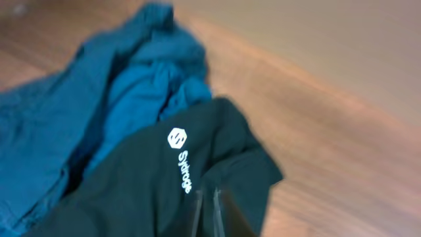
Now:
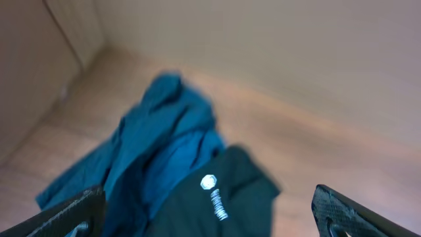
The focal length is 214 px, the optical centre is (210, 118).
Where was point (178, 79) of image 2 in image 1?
[167, 10]
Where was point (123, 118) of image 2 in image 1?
[82, 45]
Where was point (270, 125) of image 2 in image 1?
[281, 93]
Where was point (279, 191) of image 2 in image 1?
[281, 176]
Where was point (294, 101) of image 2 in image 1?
[317, 67]
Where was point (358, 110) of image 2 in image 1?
[408, 85]
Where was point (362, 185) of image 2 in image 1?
[397, 191]
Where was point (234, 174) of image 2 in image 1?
[218, 137]
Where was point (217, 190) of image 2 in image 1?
[186, 153]
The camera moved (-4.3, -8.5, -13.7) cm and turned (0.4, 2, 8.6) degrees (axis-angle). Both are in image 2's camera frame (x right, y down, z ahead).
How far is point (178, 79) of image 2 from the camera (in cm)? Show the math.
Match in image 1: (167, 10)
Lens distortion: small
Corrected for the turn = (167, 10) rotated by (-0.4, -2, -8.6) degrees = (144, 19)
Shift in y = 19 - 79 = -60 px
Pixels from centre = 19 - 118 = -99 px
Depth = (focal length × move down - pixels from centre × move ahead) / shift = (214 × (-8.5) - (-99) × (-13.7)) / (-60) = (-1819 - 1356.3) / (-60) = -3175.3 / (-60) = 52.9 cm
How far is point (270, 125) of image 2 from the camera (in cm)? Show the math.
Match in image 1: (281, 93)
Lens distortion: small
Corrected for the turn = (281, 93) rotated by (-0.4, -2, -8.6) degrees = (268, 85)
Shift in y = 85 - 125 = -40 px
Pixels from centre = 85 - 118 = -33 px
Depth = (focal length × move down - pixels from centre × move ahead) / shift = (214 × (-8.5) - (-33) × (-13.7)) / (-40) = (-1819 - 452.1) / (-40) = -2271.1 / (-40) = 56.8 cm
